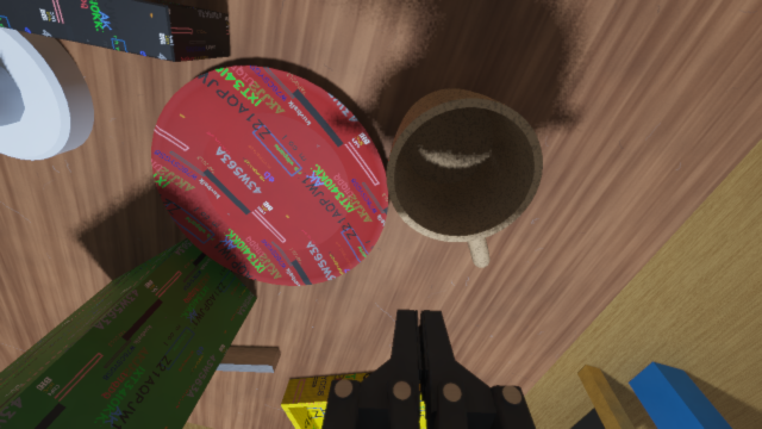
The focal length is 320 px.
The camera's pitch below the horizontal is 61°.
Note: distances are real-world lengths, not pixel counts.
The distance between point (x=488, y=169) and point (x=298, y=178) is 12.6 cm.
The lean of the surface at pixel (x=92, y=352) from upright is 0°.
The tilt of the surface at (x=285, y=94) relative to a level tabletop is 21°.
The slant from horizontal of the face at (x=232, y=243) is 20°.
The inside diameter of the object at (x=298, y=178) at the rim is 15.5 cm.
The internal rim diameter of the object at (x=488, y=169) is 6.4 cm.
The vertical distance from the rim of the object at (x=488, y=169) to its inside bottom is 6.0 cm.
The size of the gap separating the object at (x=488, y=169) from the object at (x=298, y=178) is 0.9 cm.
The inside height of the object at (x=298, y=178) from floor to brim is 1.0 cm.
